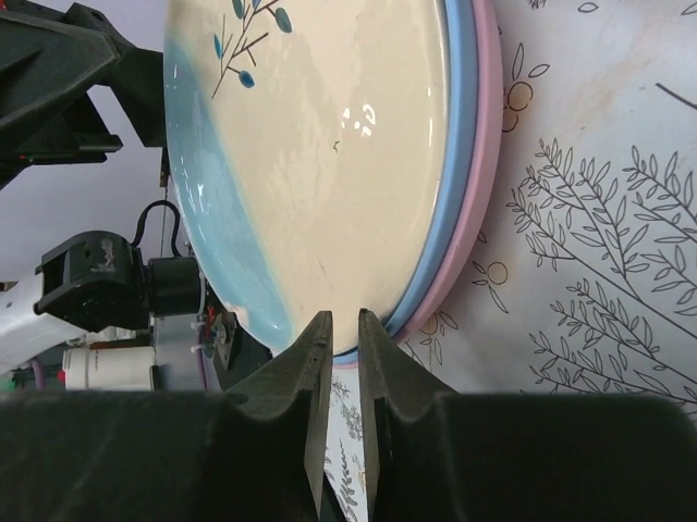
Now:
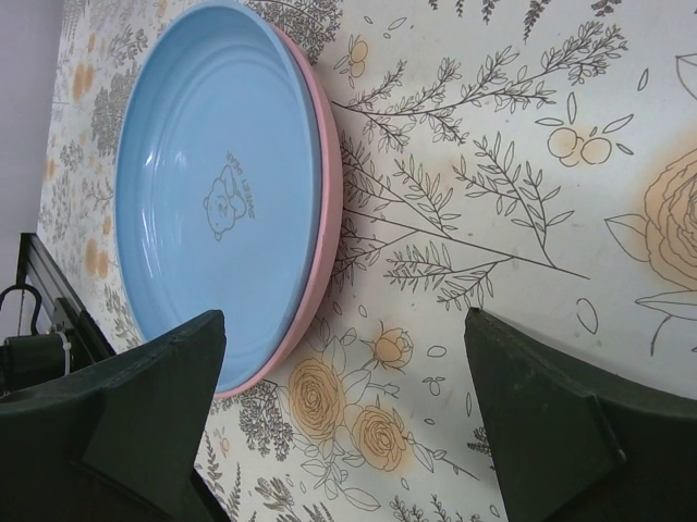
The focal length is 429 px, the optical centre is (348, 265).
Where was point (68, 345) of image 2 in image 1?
[203, 275]
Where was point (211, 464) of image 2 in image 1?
[346, 485]
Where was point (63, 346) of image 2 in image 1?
[199, 274]
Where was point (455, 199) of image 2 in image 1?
out of view
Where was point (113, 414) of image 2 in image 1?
on the gripper
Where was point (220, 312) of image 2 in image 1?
on the gripper
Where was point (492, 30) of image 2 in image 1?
out of view
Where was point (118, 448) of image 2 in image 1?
on the gripper
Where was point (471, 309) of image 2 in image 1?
moved
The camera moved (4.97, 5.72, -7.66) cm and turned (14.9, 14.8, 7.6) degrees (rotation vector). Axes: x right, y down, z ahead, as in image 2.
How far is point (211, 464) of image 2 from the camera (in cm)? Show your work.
Same point in image 1: (346, 485)
Lens distortion: small
Without the rotation = (346, 485) rotated by (-14.9, -14.8, -7.6) degrees = (266, 668)
Shift in y = 668 - 464 = 204 px
Pixels from centre = 668 - 265 = 403 px
Depth = (focal length * move down - pixels from centre * move ahead) / shift = (429 * 5.72 - 403 * (-7.66)) / 204 = (2453.88 - (-3086.98)) / 204 = 5540.86 / 204 = 27.2 cm
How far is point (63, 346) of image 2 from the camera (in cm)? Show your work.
Same point in image 1: (199, 274)
Lens distortion: small
Without the rotation = (199, 274) rotated by (-14.9, -14.8, -7.6) degrees = (58, 431)
Shift in y = 431 - 346 = 85 px
Pixels from centre = 431 - 265 = 166 px
Depth = (focal length * move down - pixels from centre * move ahead) / shift = (429 * 5.72 - 166 * (-7.66)) / 85 = (2453.88 - (-1271.56)) / 85 = 3725.44 / 85 = 43.8 cm
